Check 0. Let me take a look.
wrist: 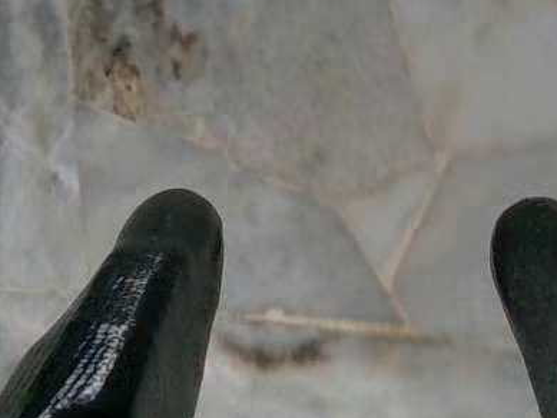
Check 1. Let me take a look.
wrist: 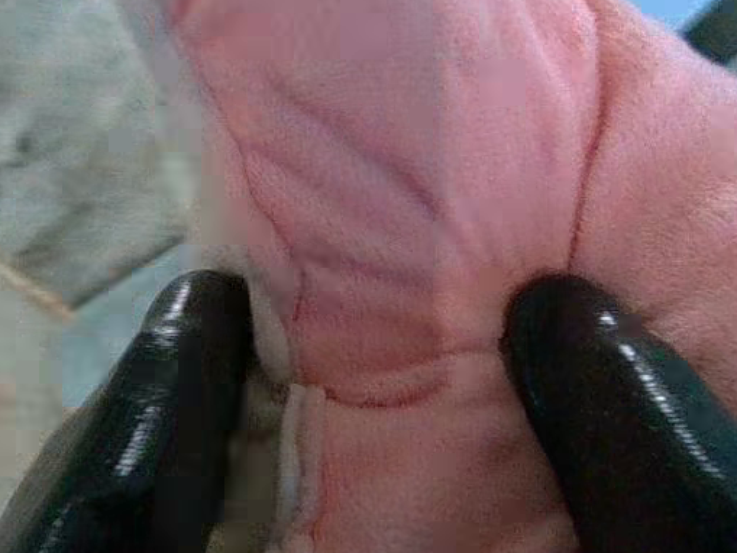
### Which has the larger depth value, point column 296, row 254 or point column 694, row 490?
point column 296, row 254

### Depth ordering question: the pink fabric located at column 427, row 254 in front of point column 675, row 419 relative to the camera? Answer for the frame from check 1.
nope

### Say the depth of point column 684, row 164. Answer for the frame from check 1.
98 mm

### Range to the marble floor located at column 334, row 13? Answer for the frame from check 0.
474 mm

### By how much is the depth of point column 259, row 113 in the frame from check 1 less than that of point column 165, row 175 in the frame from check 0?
446 mm

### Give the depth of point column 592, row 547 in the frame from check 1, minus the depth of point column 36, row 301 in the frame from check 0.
-499 mm

